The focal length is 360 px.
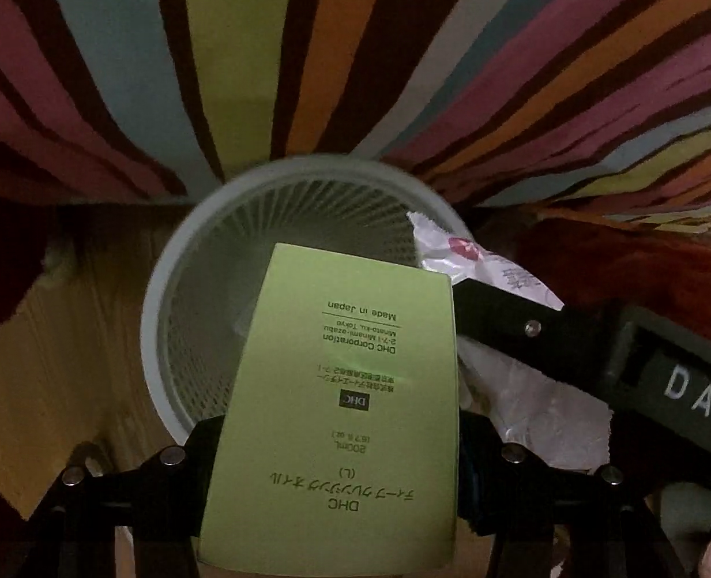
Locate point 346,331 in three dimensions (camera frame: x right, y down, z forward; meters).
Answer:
(-0.002, 0.011, 0.088)

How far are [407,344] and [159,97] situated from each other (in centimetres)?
12.5

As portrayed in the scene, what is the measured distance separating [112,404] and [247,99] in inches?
17.43

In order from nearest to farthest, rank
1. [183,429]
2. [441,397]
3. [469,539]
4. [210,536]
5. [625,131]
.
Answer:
[210,536] < [441,397] < [625,131] < [183,429] < [469,539]

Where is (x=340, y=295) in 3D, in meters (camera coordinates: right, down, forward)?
(-0.004, 0.002, 0.094)

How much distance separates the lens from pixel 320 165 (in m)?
0.206

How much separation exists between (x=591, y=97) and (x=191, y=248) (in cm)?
22.7

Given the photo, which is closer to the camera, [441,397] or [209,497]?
[209,497]

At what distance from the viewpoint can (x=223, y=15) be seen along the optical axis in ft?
0.248

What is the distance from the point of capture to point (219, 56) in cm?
9.4

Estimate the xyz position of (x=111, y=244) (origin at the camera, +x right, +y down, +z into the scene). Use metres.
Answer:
(-0.301, -0.058, 0.363)

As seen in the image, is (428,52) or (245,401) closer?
(245,401)

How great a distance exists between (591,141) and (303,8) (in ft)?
0.566

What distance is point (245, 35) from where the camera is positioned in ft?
0.285

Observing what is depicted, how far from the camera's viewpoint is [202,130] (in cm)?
14.0

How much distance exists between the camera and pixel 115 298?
37.1 cm

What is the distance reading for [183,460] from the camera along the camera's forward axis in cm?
7.0

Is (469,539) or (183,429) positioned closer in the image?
(183,429)

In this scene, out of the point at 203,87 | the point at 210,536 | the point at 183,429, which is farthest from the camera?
the point at 183,429

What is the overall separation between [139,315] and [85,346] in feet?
0.307

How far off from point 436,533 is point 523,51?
0.150m

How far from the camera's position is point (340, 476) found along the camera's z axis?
0.067 m

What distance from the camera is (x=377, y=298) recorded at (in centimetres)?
9.6
